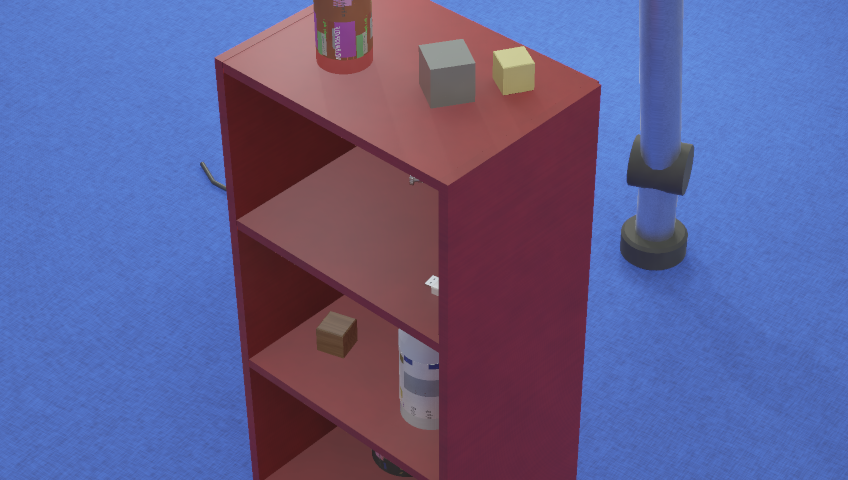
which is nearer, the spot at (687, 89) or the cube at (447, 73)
cube at (447, 73)
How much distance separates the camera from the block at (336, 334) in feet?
6.2
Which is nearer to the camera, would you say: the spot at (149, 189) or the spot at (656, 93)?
spot at (656, 93)
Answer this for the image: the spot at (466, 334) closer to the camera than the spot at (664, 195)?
yes
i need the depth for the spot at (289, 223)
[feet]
5.8
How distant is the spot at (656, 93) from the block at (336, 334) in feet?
1.6
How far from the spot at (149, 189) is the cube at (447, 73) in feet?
3.1
